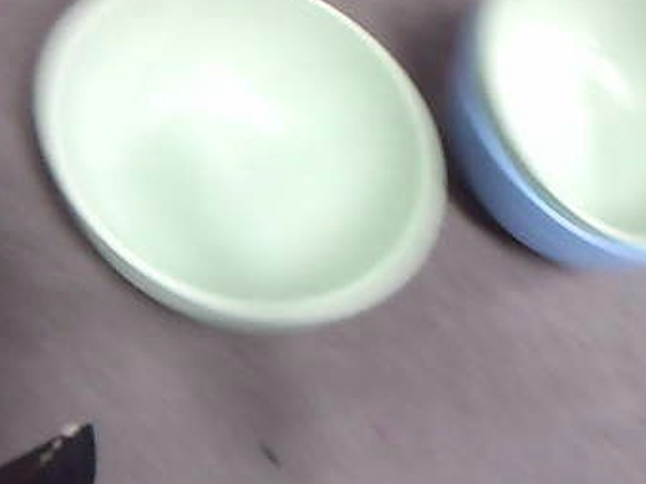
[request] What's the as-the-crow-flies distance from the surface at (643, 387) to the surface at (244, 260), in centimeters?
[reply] My estimate is 18.7 cm.
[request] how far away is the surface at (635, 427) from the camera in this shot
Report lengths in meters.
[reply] The depth is 0.365 m.
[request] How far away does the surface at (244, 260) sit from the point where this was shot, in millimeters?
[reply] I'd estimate 342 mm.
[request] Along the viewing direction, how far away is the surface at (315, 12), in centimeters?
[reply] Looks like 34.3 cm.
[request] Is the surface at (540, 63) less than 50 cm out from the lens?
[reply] Yes.
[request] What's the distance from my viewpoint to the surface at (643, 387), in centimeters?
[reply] 37.7 cm, roughly.
